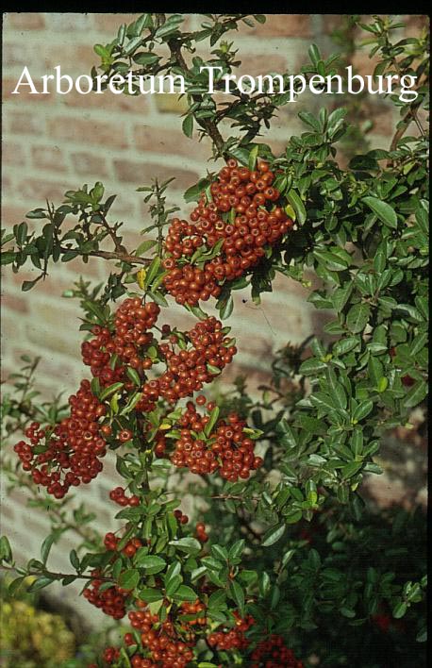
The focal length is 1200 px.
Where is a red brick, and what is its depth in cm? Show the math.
Position in the image: (108, 102)
Opposite edges: (45, 96), (147, 105)
Apparent size = √((147 − 45)² + (105 − 96)²) = 102 px
True size ≈ 18.5 cm
Distance from the camera = focal length × true size ÷ apparent size = 1200 × 18.5 ÷ 102 = 217.6 cm
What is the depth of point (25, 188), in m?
2.396
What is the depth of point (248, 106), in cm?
146.2
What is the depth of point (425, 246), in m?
1.415
